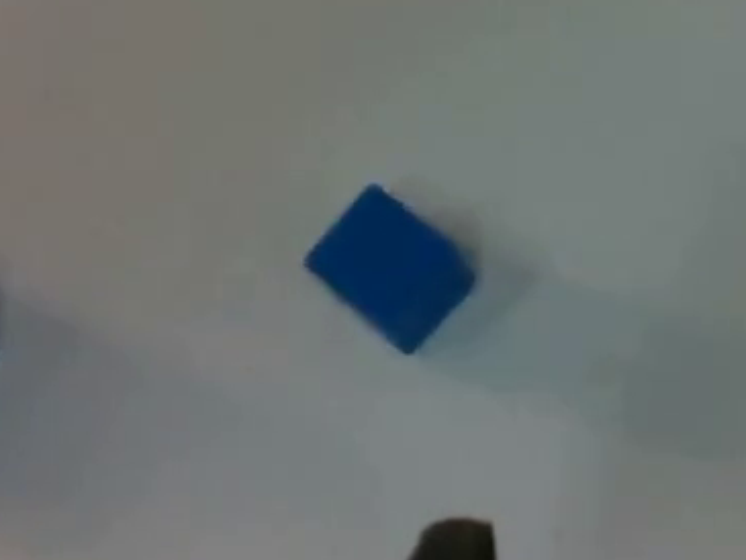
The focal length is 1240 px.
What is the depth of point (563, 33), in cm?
36.4
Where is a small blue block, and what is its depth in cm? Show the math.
Pixel: (383, 260)
Opposite edges: (340, 221), (446, 313)
Apparent size = sqrt((446 - 340)^2 + (313 - 221)^2) = 140 px
Real size ≈ 3.8 cm
Depth = focal length * real size / apparent size = 1240 * 3.8 / 140 = 33.7 cm
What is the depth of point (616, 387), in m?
0.323
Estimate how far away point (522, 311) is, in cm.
33.5
